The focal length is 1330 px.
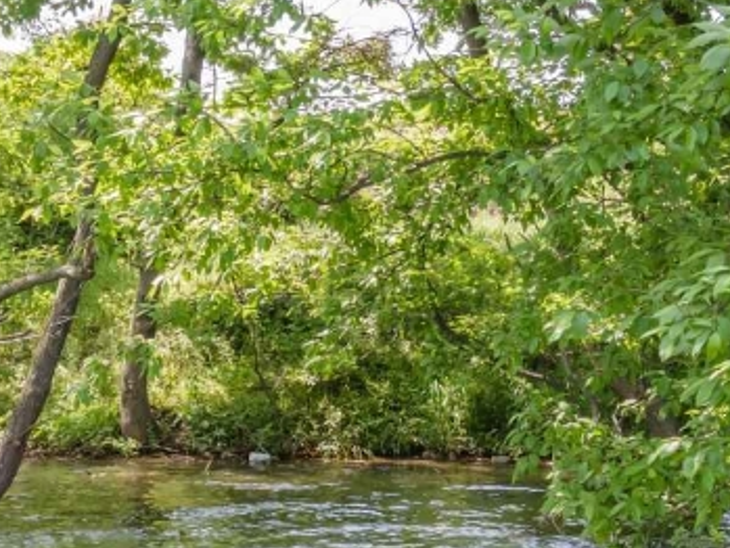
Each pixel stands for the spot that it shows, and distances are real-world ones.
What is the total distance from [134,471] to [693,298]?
16.4 meters

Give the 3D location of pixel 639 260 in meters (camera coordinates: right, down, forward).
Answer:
(1.70, -0.09, 8.31)

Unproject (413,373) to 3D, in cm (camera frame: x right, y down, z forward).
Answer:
(72, 150, 2023)

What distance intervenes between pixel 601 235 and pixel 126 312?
1671cm

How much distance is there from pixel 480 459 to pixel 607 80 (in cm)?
1559

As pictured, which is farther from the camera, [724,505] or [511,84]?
[511,84]

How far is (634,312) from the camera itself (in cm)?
795

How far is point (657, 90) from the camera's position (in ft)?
24.4

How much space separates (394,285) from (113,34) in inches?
138

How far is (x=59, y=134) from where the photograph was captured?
38.8ft

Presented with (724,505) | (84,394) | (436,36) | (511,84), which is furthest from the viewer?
(84,394)

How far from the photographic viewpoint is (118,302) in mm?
25054

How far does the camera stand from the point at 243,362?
23491mm

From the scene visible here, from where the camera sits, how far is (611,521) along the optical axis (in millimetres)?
8959

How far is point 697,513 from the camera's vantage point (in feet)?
25.6

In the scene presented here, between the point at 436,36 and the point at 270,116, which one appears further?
the point at 436,36

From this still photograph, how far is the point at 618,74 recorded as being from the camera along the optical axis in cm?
726

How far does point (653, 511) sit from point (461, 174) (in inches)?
124

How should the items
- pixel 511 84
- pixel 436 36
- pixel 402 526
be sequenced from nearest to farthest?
pixel 511 84, pixel 436 36, pixel 402 526

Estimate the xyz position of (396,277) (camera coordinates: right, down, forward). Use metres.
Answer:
(0.29, 0.03, 12.35)

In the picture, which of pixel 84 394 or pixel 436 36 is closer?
pixel 436 36

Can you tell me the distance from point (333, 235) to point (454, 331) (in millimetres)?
2188

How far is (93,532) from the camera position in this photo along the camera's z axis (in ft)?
53.3
